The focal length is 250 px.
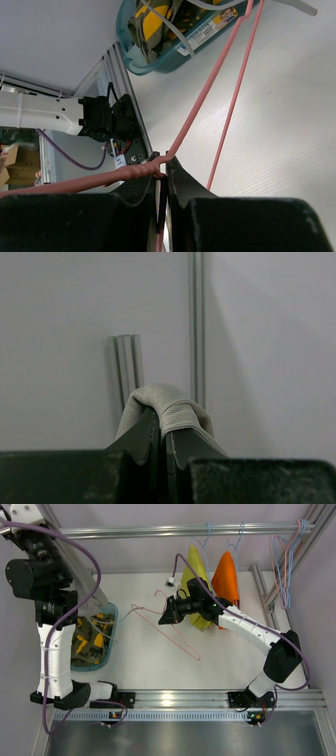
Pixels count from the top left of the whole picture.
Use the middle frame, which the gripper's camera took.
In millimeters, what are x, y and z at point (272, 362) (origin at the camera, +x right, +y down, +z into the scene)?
(228, -33, 544)

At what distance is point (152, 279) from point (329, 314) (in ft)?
1.112

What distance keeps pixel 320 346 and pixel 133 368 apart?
365 millimetres

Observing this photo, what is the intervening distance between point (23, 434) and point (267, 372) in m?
0.483

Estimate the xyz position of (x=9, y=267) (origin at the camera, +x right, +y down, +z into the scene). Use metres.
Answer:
(-0.181, -0.126, 0.273)

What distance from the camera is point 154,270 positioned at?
1.590 feet

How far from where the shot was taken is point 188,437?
0.089m

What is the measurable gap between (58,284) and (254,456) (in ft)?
1.902

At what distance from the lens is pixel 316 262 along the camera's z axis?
452 millimetres

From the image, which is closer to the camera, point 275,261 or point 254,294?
point 275,261

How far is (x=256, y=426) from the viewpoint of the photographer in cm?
61.2

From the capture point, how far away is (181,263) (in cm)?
56.3

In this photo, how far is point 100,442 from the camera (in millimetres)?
414

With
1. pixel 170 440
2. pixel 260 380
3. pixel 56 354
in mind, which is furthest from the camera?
pixel 260 380

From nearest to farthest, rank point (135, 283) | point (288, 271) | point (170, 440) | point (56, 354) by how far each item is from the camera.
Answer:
point (170, 440)
point (56, 354)
point (135, 283)
point (288, 271)

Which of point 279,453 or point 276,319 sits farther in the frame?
point 279,453

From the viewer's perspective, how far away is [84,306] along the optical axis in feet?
1.184

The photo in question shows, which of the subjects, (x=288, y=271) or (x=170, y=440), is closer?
(x=170, y=440)

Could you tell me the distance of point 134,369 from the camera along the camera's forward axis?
1.357 feet

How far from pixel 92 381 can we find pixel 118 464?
0.369 meters

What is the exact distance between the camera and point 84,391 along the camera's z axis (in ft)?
1.236

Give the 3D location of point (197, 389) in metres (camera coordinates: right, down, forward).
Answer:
(0.078, 0.031, 0.672)

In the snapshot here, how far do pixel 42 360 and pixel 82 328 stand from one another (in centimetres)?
7.8
